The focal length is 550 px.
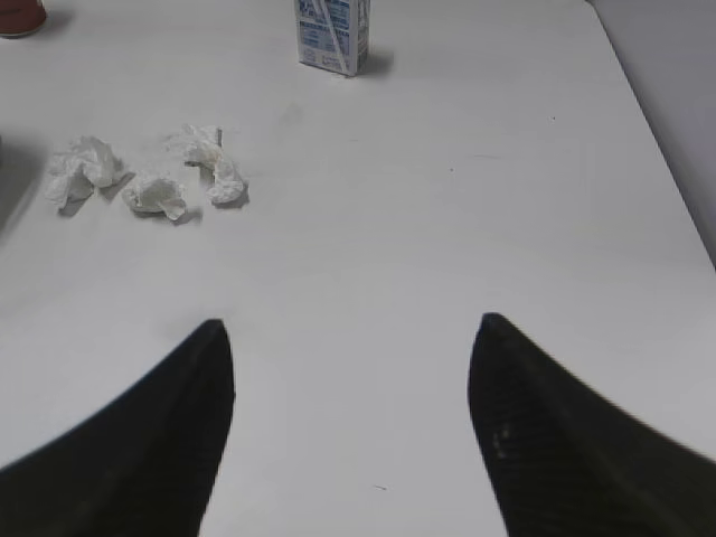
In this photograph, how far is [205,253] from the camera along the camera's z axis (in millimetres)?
401

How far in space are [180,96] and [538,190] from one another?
332 millimetres

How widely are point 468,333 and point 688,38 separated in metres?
0.347

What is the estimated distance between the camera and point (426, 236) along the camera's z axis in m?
0.415

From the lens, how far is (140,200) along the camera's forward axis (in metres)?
0.411

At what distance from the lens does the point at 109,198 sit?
0.434m

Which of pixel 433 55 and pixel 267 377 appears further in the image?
pixel 433 55

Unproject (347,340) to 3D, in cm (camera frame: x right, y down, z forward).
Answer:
(-0.9, 6.1, 36.0)

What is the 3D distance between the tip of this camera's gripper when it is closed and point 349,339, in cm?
24.2

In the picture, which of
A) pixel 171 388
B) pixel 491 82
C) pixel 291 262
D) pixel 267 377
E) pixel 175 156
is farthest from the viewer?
pixel 491 82

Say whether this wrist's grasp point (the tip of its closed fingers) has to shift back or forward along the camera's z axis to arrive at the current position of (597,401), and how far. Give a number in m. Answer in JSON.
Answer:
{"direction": "back", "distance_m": 0.036}

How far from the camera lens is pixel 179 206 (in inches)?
16.87

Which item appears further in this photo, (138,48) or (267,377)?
(138,48)

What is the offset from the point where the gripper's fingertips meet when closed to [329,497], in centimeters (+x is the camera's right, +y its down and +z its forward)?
(-1.6, 11.0, 18.0)

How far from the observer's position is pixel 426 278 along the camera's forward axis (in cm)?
39.2

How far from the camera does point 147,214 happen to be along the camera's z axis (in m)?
0.425

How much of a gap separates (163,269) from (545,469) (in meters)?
0.352

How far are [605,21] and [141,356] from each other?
1.922ft

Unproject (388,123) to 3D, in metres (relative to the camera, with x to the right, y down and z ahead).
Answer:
(0.026, -0.112, 0.494)

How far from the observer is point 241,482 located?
1.000ft

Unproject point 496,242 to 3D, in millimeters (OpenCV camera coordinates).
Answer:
(102, -5, 413)

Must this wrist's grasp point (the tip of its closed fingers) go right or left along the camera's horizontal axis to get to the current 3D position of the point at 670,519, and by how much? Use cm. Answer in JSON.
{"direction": "right", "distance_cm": 3.2}

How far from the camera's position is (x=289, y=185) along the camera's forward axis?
44.5 centimetres

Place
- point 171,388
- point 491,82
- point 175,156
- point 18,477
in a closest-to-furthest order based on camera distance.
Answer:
point 18,477 → point 171,388 → point 175,156 → point 491,82

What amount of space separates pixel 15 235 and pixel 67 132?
11.6 cm

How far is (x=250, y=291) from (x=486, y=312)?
6.44 inches

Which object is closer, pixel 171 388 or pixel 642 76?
pixel 171 388
